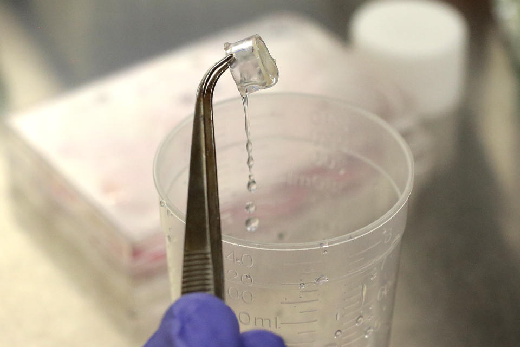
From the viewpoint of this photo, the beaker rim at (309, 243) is 251 millimetres away.
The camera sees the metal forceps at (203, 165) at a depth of 244 millimetres.
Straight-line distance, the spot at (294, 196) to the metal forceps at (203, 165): 107 millimetres.
